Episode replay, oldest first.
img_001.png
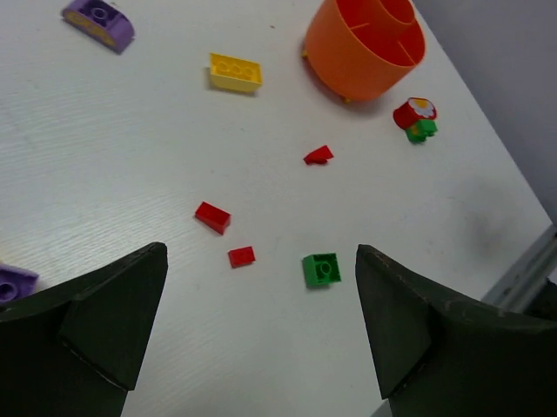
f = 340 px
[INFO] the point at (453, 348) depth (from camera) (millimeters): 68
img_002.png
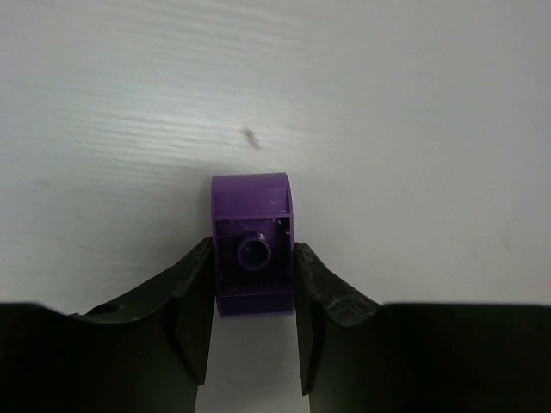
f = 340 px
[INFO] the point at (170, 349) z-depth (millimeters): 78
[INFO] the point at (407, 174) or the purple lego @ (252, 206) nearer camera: purple lego @ (252, 206)
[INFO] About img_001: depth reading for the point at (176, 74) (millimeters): 388
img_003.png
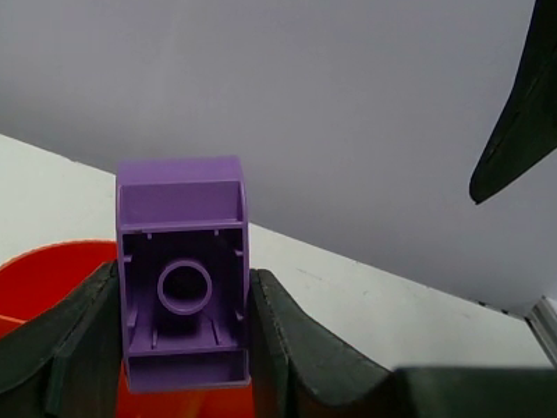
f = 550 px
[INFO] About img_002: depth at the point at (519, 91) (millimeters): 175
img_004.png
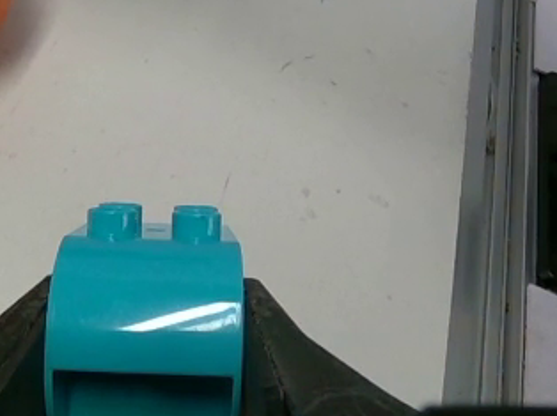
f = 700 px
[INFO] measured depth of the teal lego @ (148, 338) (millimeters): 110
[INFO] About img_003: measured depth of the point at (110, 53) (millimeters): 521
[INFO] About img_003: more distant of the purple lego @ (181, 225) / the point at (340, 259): point at (340, 259)
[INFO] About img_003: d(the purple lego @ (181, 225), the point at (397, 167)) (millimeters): 489
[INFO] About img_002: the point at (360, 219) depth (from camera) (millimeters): 165
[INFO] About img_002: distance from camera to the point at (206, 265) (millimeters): 118
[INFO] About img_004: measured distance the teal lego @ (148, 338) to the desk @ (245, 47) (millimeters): 404
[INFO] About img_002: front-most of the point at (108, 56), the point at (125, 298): point at (125, 298)
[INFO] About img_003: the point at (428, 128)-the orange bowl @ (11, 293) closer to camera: orange bowl @ (11, 293)
